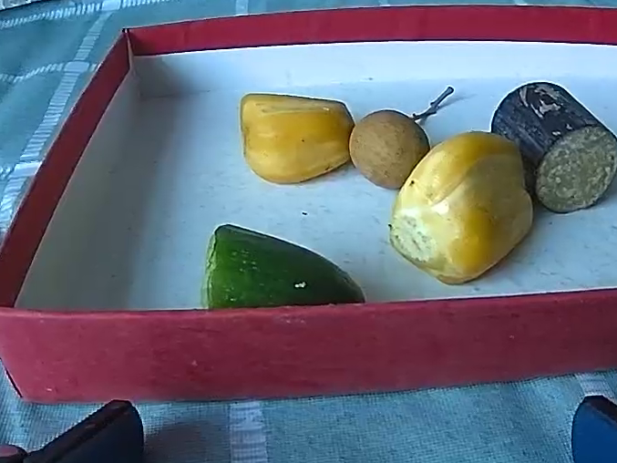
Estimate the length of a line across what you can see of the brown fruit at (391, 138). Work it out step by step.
Actual size ≈ 2.5 cm
Opposite edges: (364, 175), (408, 116)
Size in the image = √((408 − 364)² + (175 − 116)²) = 74 px
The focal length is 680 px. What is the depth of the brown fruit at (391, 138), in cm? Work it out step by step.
Distance = focal length × actual size / size in the image = 680 × 2.5 / 74 = 23.0 cm
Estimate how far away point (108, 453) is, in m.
0.122
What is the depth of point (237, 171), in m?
0.244
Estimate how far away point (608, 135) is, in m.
0.210
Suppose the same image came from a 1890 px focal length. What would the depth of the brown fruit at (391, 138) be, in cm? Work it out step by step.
Distance = focal length × actual size / size in the image = 1890 × 2.5 / 74 = 63.9 cm
